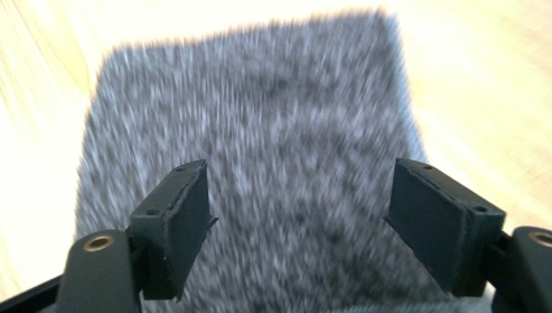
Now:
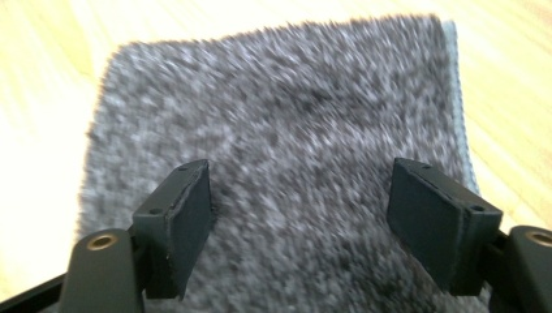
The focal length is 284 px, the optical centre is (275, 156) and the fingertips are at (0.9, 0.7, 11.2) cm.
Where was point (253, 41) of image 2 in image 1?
[225, 38]
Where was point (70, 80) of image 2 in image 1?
[67, 88]
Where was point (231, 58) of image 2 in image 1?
[206, 54]
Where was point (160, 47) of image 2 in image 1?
[147, 46]
